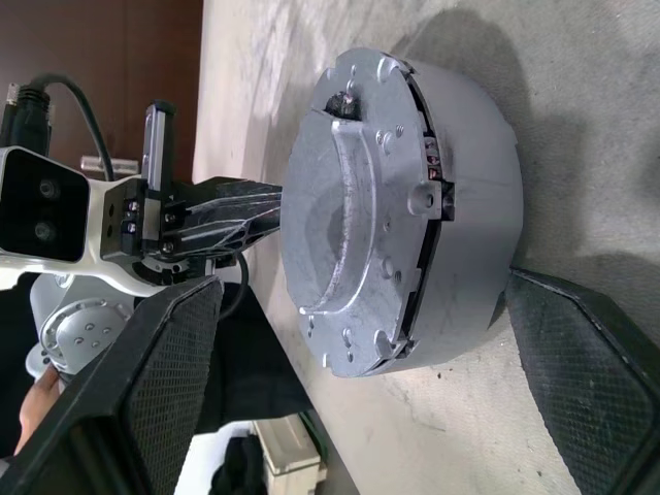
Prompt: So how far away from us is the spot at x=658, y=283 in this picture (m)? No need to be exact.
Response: Maybe 0.08 m.

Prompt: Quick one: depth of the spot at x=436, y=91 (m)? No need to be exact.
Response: I'd say 0.09 m.

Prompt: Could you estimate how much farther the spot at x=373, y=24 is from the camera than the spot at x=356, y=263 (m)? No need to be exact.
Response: 0.07 m farther.

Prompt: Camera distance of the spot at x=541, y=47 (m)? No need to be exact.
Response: Roughly 0.10 m.

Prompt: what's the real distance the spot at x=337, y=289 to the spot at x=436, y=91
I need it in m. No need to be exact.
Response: Just about 0.05 m.

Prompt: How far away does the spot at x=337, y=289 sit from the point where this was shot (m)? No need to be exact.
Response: 0.10 m or so.

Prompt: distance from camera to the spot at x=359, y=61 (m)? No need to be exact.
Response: That's 0.11 m.

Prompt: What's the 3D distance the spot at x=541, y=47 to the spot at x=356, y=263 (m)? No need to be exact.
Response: roughly 0.07 m

